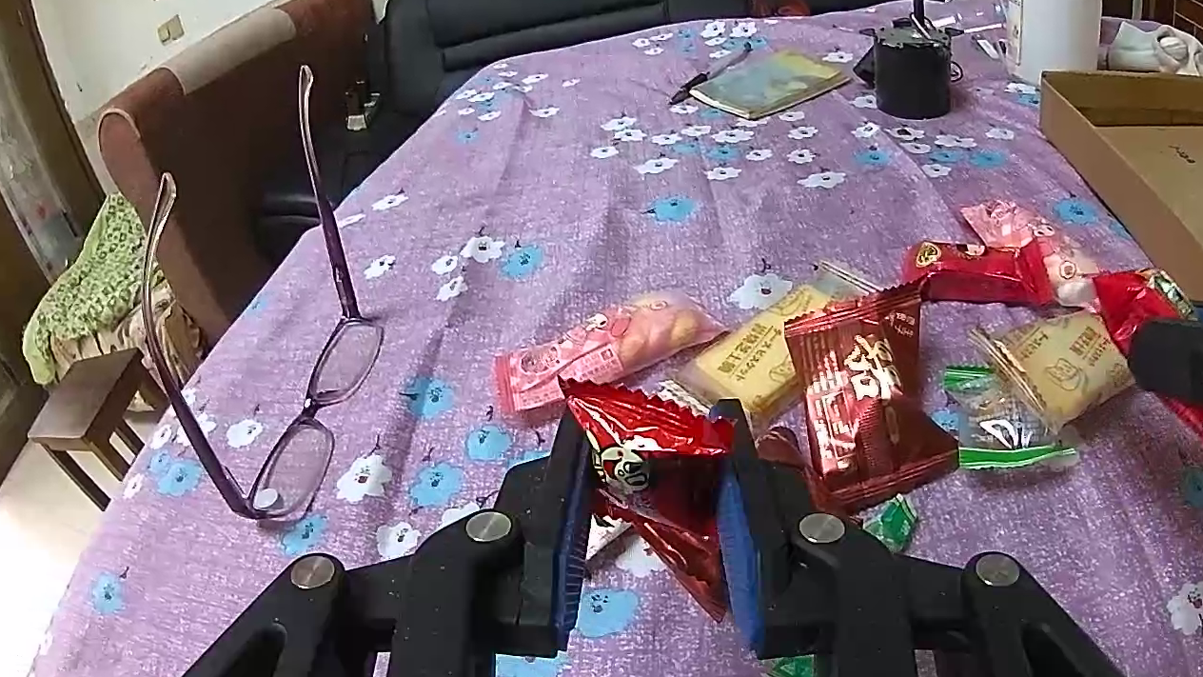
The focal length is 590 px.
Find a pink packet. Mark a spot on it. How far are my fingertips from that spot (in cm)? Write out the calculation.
Where the fingertips would meet: pixel (648, 413), depth ≈ 13.1 cm
Pink packet: pixel (618, 342), depth ≈ 22.7 cm
Ahead = object depth − fingertip depth = 22.7 − 13.1 = 9.6 cm
Right of the fingertips ≈ -1.2 cm
Down from the fingertips ≈ -0.3 cm
Distance = √(ahead² + right² + down²) = √(9.6² + (-1.2)² + (-0.3)²) = 9.7 cm
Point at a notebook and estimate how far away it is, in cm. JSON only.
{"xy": [771, 84], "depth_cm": 44.5}
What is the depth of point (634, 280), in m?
0.282
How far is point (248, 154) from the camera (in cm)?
111.9
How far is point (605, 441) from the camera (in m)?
0.096
